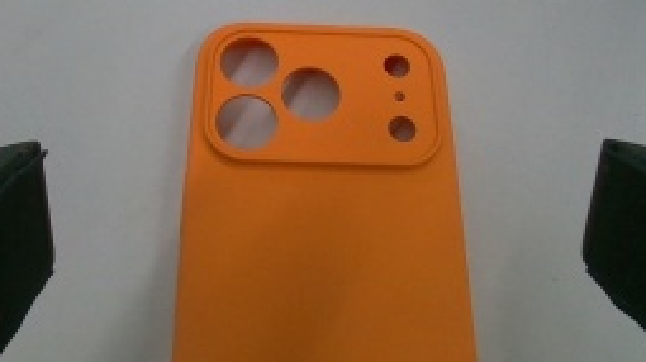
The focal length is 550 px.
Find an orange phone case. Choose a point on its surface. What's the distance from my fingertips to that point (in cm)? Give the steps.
Where the fingertips would meet: pixel (305, 163), depth ≈ 11.4 cm
Orange phone case: pixel (323, 340), depth ≈ 13.6 cm
Forward = object depth − fingertip depth = 13.6 − 11.4 = 2.2 cm
Right of the fingertips ≈ 0.6 cm
Down from the fingertips ≈ 4.6 cm
Distance = √(forward² + right² + down²) = √(2.2² + 0.6² + 4.6²) = 5.1 cm
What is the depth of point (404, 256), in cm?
14.5
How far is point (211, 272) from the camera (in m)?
0.142
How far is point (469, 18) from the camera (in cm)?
18.5
